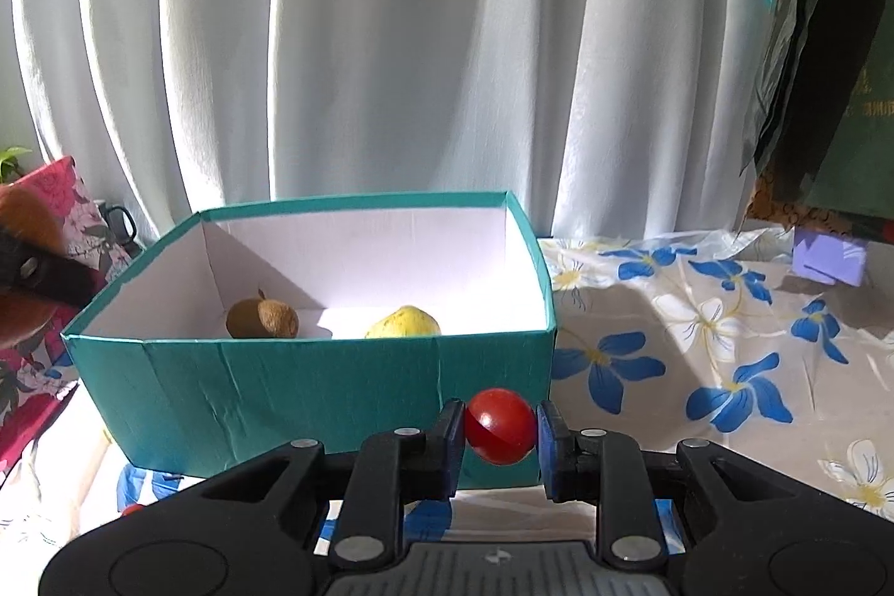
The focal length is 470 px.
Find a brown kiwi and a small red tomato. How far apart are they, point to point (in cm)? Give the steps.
Brown kiwi: pixel (263, 318), depth ≈ 34.3 cm
Small red tomato: pixel (500, 427), depth ≈ 12.8 cm
Offset across the image ≈ 18.8 cm
Depth offset = 34.3 − 12.8 = 21.5 cm
Total distance = √(offset across the image² + depth offset²) = √(18.8² + 21.5²) = 28.6 cm
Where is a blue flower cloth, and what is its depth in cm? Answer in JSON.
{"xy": [730, 353], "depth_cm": 36.6}
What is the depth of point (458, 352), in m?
0.203
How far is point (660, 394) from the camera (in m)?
0.325
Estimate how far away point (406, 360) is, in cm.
20.3
